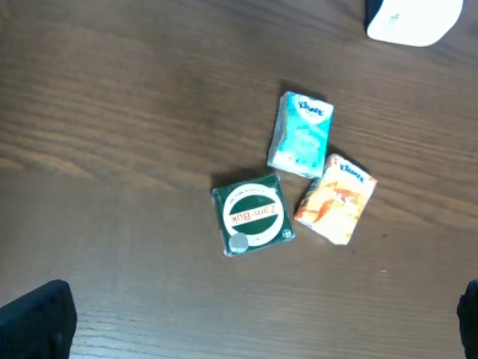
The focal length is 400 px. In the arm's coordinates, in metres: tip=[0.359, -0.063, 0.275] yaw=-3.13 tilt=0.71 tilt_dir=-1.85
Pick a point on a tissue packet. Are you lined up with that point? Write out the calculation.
Tissue packet: at (300, 139)
Spot straight below the gripper: (186, 265)
Offset right in the image: about 0.097 m
Offset up in the image: about 0.116 m
Image right, in the arm's axes = (cos(yaw), sin(yaw)) = (cos(-3.13), sin(-3.13)) = (-1.000, -0.012)
Image up, in the arm's axes = (-sin(yaw), cos(yaw)) = (0.012, -1.000)
Move = offset right * image right + offset up * image up = 0.097 * (-1.000, -0.012) + 0.116 * (0.012, -1.000) = (-0.096, -0.117) m
New position = tip + move = (0.359, -0.063) + (-0.096, -0.117) = (0.263, -0.180) m
Length of the move = sqrt((-0.096)^2 + (-0.117)^2) = 0.151 m
Lined up (within 0.02 m)? 0.151 >= 0.02, so no
